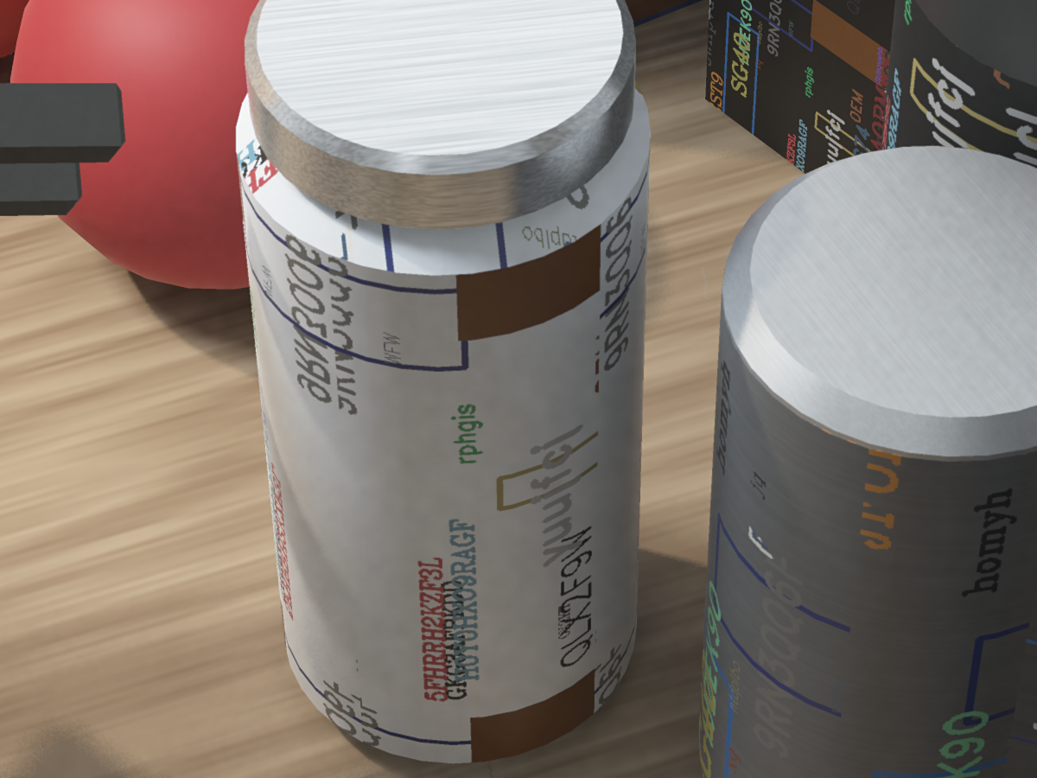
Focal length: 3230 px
How far is the spot at (x=330, y=557) to the jar near (x=450, y=358)? -> 6.0 cm
How far does the camera sit from the jar near (x=450, y=358)? -> 49.3 cm
Work out how far the spot at (x=75, y=127) is from the camera's viewpoint. -> 48.8 cm
Please estimate how far the spot at (x=75, y=127) lies from the spot at (x=96, y=768). -> 13.9 cm
Depth to the spot at (x=163, y=131), please. -> 60.6 cm
